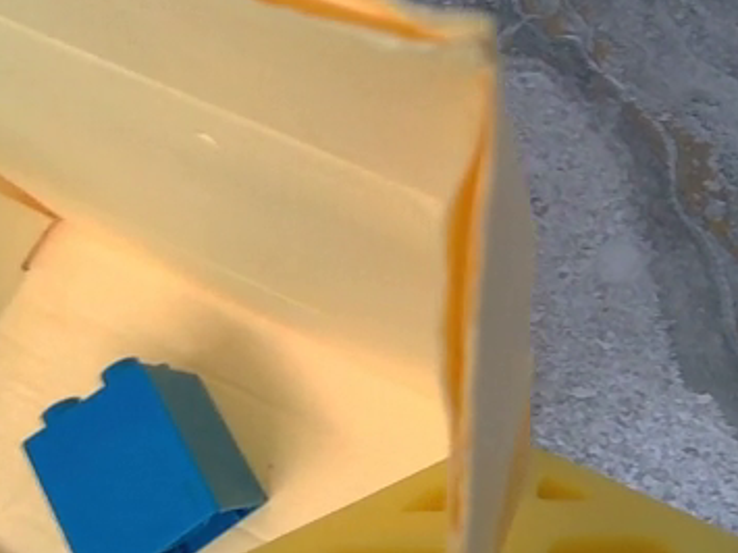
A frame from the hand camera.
How far apart, point to point, are the blue block at <138, 475> and the surface at <707, 13>?
That's roughly 7.3 inches.

How far apart, point to point, are the surface at <568, 159> and the surface at <709, 269>?
That's roughly 1.9 inches.

How far apart, point to point, are the surface at <674, 352> and the surface at <672, 331>?
That's roughly 0.2 inches.

How far apart, point to point, are the surface at <321, 354> and the surface at <578, 393>?
That's roughly 2.6 inches.

please estimate depth for the blue block at <138, 475>
About 7.4 inches.

please estimate depth for the surface at <707, 13>
Roughly 8.4 inches.

